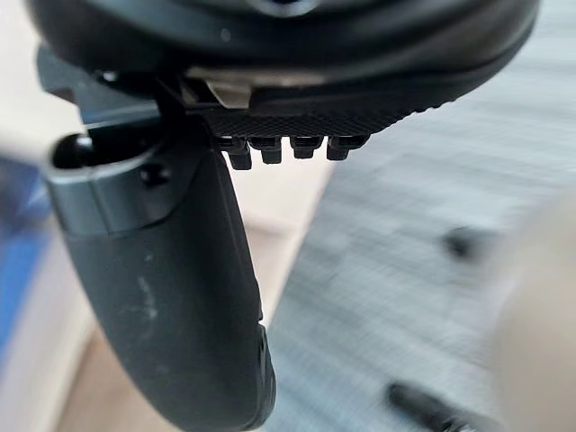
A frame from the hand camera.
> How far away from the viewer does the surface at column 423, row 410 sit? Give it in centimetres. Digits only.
51.3
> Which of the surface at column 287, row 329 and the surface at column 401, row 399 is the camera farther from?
surface at column 287, row 329
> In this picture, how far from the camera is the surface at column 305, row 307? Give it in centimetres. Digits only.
66.7
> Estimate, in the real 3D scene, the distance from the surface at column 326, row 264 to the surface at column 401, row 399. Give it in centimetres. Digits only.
30.7
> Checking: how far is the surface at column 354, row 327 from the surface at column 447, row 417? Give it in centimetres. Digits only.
22.3
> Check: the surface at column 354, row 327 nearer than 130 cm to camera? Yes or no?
yes
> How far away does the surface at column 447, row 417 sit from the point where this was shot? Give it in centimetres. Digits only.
49.7
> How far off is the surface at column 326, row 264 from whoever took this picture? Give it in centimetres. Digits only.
66.5
